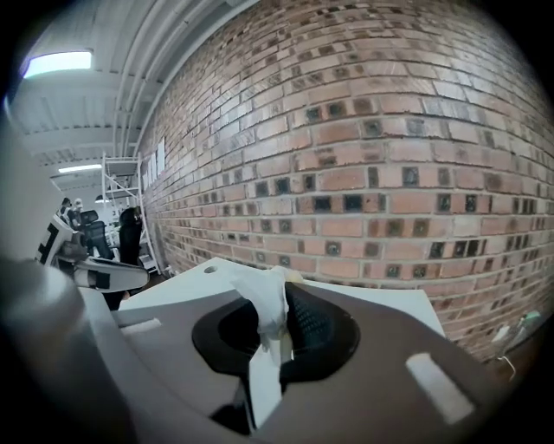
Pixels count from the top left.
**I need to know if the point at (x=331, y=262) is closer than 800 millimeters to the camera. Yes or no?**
Yes.

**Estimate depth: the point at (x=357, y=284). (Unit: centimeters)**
The camera is 31.8 centimeters from the point at (x=357, y=284).

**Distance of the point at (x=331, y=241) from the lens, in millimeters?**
Depth: 337 millimeters.

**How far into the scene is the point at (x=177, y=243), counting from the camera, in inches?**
Estimated at 35.4 inches.

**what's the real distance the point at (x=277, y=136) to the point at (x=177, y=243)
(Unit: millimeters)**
Approximately 1084 millimeters.

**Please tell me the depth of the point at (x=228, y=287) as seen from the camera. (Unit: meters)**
0.370 meters, roughly.

